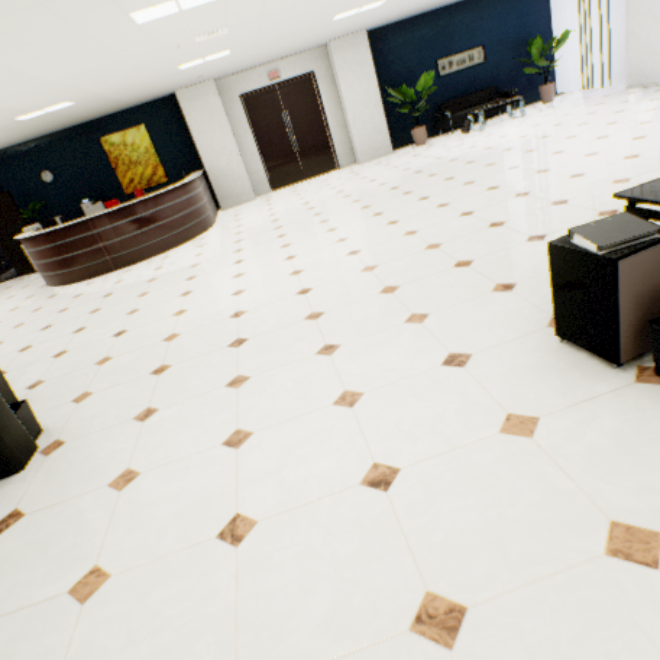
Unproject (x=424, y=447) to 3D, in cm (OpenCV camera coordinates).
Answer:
(49, 61, 239)

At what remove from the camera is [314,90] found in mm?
12395

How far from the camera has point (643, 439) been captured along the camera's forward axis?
204cm

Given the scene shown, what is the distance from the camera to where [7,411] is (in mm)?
3427

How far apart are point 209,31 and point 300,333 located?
497cm

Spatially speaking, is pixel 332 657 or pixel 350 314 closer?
pixel 332 657

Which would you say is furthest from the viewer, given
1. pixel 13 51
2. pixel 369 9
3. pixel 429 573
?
pixel 369 9

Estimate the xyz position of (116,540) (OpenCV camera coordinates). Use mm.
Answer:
(-1132, 1116, 2449)

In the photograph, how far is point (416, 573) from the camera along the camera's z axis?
5.90 feet

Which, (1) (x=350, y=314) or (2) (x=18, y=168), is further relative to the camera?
(2) (x=18, y=168)

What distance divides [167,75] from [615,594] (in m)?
10.1

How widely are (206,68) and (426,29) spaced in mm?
6285

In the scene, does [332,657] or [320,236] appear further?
[320,236]

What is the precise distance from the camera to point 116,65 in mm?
6678

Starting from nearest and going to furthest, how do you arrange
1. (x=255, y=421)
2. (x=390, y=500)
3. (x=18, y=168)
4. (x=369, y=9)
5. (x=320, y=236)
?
(x=390, y=500), (x=255, y=421), (x=320, y=236), (x=369, y=9), (x=18, y=168)

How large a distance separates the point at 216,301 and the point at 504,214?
3534mm

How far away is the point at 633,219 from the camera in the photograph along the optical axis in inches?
93.6

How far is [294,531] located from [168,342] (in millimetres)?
3207

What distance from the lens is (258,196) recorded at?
13.1 metres

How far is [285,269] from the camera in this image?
5.94 m

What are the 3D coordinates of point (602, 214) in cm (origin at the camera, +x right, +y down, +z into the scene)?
(263, -111, 447)

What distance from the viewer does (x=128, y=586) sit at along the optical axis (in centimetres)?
215

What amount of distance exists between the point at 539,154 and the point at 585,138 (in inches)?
32.6
